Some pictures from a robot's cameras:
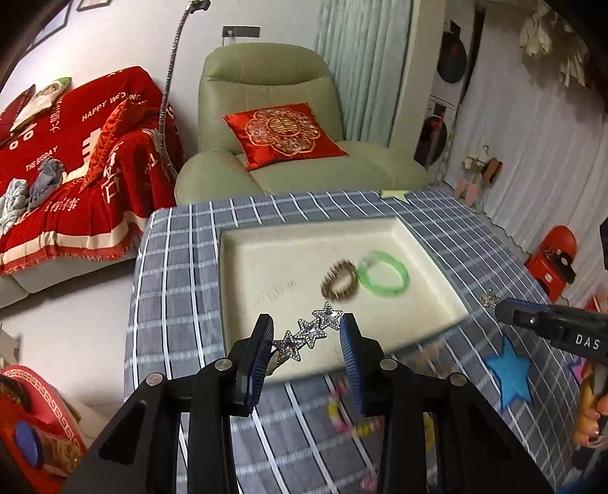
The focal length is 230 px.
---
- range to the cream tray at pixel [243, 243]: 327 mm
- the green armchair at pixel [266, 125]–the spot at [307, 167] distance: 269 mm
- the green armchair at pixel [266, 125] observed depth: 825 mm
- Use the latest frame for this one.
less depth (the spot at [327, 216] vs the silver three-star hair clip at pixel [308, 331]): The silver three-star hair clip at pixel [308, 331]
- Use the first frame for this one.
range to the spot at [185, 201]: 541 mm
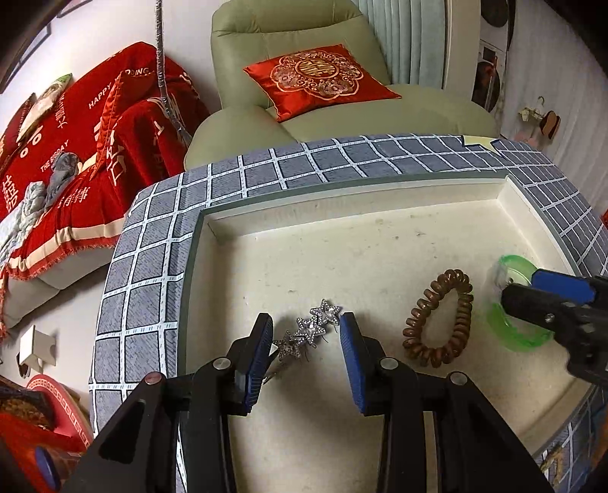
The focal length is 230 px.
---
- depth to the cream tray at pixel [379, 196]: 169 mm
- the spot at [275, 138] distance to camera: 450 mm
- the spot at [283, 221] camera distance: 174 mm
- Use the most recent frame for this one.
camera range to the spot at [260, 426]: 100 mm
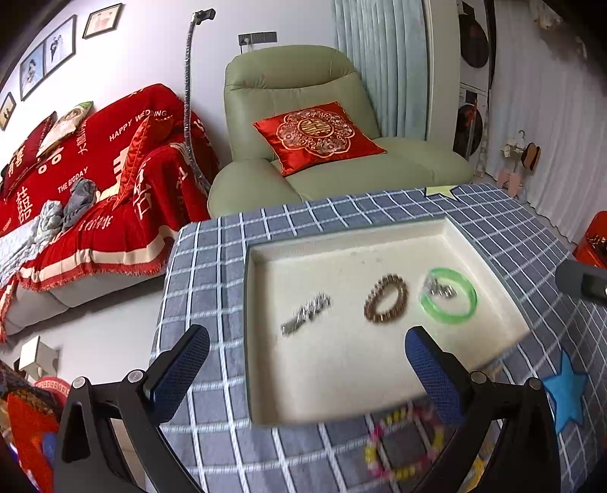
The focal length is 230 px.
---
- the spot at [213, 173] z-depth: 1192 mm
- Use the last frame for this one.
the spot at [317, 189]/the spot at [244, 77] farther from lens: The spot at [244, 77]
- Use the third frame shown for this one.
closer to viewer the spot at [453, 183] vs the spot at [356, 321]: The spot at [356, 321]
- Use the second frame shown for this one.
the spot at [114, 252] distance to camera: 188 mm
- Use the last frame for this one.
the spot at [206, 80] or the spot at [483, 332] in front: The spot at [483, 332]
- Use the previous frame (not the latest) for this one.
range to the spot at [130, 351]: 126 mm
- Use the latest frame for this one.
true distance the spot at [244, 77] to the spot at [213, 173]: 566 mm
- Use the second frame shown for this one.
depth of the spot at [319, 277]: 151 mm
